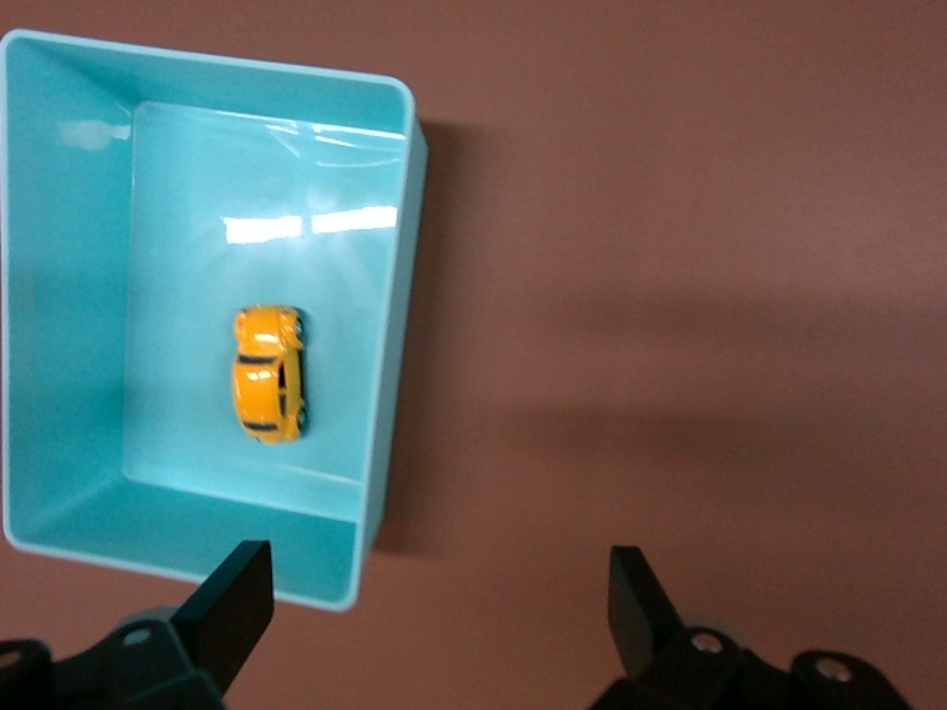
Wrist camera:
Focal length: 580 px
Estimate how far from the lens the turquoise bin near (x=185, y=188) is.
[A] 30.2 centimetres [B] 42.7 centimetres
[B] 42.7 centimetres
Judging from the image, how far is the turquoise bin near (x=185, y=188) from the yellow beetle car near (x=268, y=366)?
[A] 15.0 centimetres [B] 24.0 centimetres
[A] 15.0 centimetres
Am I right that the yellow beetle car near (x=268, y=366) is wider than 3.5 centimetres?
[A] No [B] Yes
[B] Yes
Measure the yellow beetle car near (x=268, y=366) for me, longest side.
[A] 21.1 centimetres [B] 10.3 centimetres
[B] 10.3 centimetres
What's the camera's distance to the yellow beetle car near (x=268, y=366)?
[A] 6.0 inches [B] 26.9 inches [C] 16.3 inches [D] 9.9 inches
[C] 16.3 inches
